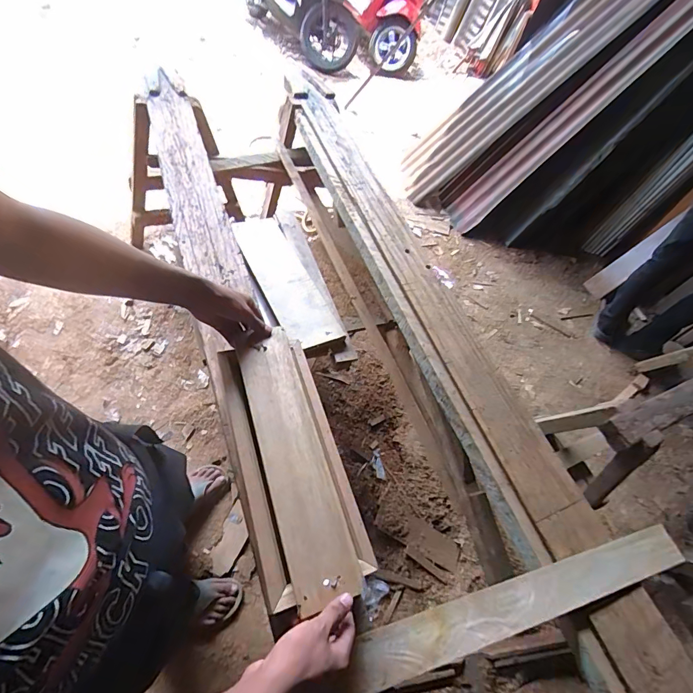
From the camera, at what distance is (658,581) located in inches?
42.01

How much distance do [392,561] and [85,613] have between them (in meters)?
1.156

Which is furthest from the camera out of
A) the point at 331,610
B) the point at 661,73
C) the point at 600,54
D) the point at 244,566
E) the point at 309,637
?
the point at 600,54

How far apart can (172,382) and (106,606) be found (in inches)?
50.94

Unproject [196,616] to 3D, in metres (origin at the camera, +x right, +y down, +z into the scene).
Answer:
(-0.420, 0.756, 1.090)

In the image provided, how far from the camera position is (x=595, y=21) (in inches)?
73.90

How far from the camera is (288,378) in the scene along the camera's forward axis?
2.165ft

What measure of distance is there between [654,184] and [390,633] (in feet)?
8.033

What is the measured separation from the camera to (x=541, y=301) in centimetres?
201.0

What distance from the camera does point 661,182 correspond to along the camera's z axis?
2.009 m

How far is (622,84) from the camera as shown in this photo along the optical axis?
68.56 inches

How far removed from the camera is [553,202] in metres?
2.054

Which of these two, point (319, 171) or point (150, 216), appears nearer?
point (319, 171)

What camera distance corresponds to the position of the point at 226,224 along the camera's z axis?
3.394 ft

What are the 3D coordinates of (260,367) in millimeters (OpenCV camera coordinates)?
(-145, 36, 657)

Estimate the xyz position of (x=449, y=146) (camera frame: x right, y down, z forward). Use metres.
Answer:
(0.616, -1.200, 2.341)

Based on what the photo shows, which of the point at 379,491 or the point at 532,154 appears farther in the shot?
the point at 532,154

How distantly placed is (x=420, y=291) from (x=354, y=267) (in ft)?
1.432

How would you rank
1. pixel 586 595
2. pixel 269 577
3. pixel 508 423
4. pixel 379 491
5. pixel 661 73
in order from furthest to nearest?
1. pixel 661 73
2. pixel 379 491
3. pixel 508 423
4. pixel 586 595
5. pixel 269 577

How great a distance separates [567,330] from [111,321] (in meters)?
2.075

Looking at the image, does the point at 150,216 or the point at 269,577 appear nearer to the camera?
the point at 269,577

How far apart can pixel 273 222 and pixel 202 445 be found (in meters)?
0.850

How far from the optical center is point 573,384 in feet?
5.735
